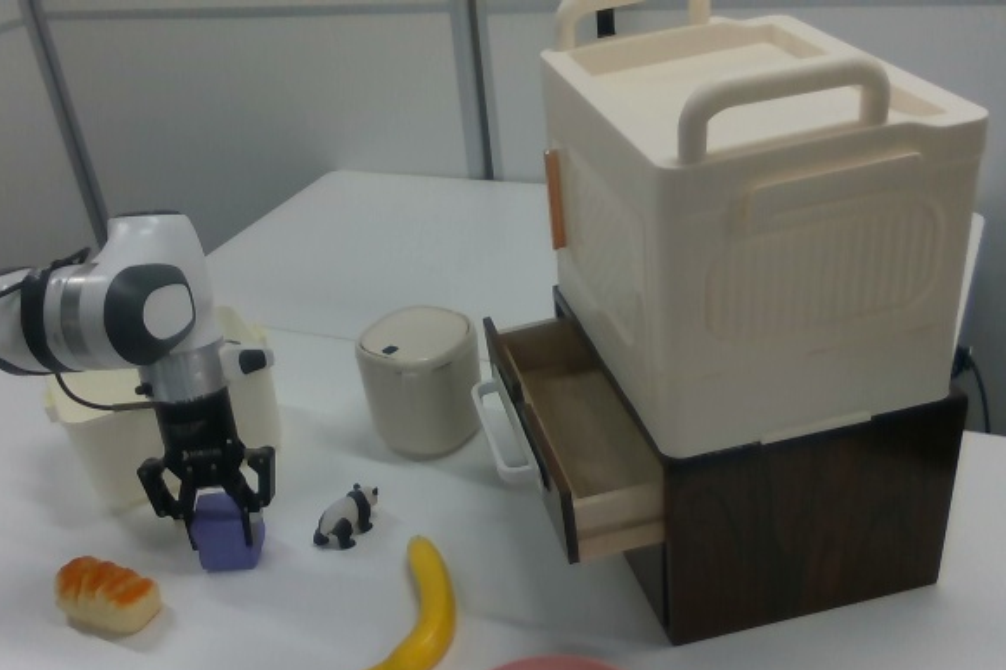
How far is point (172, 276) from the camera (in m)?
0.952
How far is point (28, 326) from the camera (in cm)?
92.1
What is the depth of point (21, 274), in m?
0.945
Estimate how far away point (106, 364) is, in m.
0.929
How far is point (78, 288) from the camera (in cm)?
90.7
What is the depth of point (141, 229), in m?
0.959
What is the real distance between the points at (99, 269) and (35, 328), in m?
0.076
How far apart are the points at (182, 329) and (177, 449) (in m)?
0.142
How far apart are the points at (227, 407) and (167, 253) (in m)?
0.173
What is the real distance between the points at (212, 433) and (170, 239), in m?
0.195
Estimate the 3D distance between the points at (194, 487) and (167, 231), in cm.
27.0
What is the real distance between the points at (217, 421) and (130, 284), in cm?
18.8
